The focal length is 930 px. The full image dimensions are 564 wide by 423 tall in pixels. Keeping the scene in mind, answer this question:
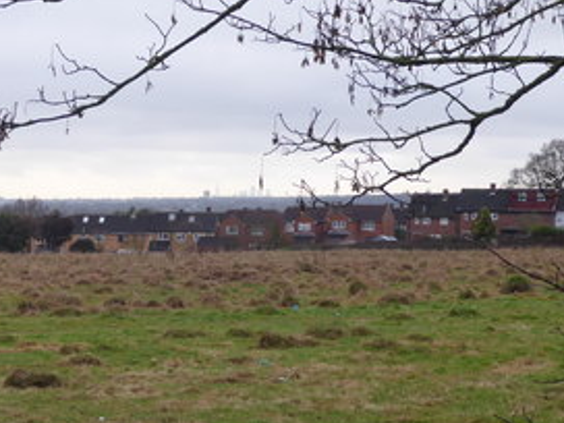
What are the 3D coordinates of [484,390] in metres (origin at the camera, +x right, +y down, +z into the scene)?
(2.50, 2.25, 12.03)

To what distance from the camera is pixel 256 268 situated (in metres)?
34.8

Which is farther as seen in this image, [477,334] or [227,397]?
[477,334]

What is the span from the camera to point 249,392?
11.9m

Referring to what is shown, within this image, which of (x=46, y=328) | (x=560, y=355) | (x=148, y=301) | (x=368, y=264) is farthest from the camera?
(x=368, y=264)

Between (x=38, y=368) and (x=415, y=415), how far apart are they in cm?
575

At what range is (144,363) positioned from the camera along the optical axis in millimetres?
14098

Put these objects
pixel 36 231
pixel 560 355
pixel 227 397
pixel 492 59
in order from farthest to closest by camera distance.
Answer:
pixel 36 231
pixel 560 355
pixel 227 397
pixel 492 59

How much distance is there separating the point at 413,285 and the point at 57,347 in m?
13.9

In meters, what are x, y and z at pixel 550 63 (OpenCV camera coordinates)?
(1.33, -0.74, 4.90)

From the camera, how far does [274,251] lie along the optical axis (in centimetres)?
5256

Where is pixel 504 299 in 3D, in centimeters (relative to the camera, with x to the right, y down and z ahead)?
(521, 210, 2286)

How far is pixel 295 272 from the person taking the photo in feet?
109

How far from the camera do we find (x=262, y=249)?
182ft

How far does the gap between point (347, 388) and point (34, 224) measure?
5064cm

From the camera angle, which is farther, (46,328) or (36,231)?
(36,231)

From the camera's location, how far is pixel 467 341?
16.2 m

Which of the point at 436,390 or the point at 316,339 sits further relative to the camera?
the point at 316,339

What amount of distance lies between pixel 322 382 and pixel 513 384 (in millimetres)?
2419

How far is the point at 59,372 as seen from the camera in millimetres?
13125

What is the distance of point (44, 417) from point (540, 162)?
696 cm

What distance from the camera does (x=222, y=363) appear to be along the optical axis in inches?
555

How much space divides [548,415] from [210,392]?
13.3ft
